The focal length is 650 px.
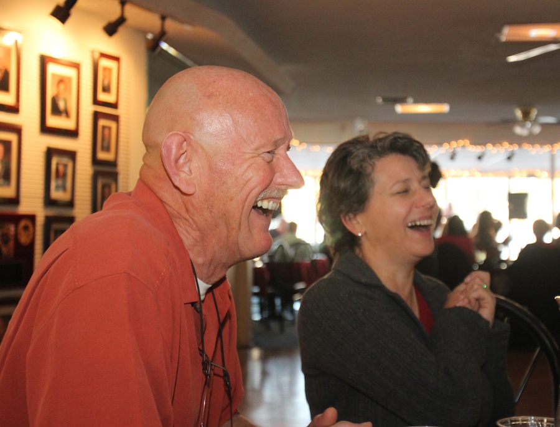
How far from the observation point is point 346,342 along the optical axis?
1801mm

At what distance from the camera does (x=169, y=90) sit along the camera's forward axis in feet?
4.01

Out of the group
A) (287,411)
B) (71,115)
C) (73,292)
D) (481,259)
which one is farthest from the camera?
(481,259)

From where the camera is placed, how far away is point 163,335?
39.7 inches

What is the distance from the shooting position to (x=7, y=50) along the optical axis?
368 cm

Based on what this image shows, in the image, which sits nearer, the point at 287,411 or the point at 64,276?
the point at 64,276

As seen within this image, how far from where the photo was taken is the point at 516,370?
6445 mm

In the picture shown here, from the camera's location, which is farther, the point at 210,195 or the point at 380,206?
the point at 380,206

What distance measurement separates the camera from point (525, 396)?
548 cm

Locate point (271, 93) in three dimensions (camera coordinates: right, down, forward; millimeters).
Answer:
(-17, -236, 1282)

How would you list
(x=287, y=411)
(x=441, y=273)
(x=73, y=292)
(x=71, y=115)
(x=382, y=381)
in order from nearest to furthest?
(x=73, y=292)
(x=382, y=381)
(x=71, y=115)
(x=287, y=411)
(x=441, y=273)

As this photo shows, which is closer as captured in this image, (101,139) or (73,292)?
(73,292)

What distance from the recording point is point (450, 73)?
8.08 m

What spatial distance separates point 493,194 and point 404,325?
17611 millimetres

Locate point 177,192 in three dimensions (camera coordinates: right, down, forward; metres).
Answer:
(-0.19, -0.04, 1.23)

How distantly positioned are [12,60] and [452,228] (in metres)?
4.67

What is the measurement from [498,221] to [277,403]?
8.68 m

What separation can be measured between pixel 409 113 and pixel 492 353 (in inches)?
385

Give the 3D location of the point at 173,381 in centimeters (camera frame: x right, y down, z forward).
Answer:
(-17, 27, 106)

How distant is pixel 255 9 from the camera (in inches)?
224

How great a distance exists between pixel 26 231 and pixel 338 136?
8629 mm

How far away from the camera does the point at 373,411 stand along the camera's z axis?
1.81 meters

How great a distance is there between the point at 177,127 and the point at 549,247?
5205 mm
